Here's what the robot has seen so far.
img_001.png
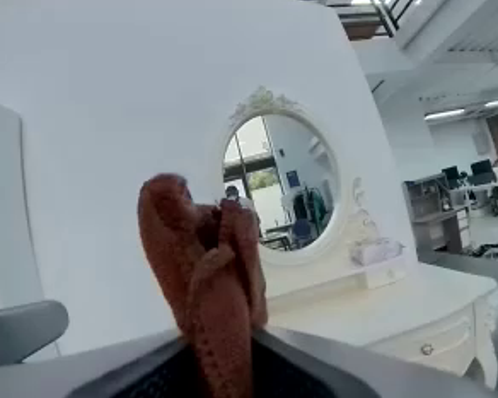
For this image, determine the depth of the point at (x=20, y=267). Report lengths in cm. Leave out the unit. 83.3
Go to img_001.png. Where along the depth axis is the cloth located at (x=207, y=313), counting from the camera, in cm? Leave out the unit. 8.9
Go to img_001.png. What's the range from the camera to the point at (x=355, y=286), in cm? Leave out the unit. 88.3
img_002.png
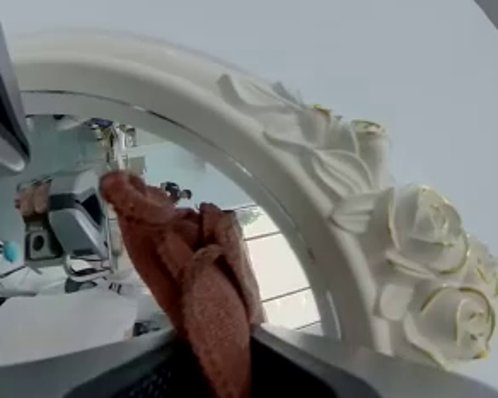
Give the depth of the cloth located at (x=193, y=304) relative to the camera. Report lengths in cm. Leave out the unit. 8.5
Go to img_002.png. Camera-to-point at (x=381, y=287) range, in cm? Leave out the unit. 11.9
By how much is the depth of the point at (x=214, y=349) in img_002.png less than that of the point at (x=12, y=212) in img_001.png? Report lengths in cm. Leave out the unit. 76.5
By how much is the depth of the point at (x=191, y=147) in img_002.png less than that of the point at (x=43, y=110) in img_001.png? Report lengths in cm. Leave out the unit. 76.4
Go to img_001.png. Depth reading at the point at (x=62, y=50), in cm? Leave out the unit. 97.7
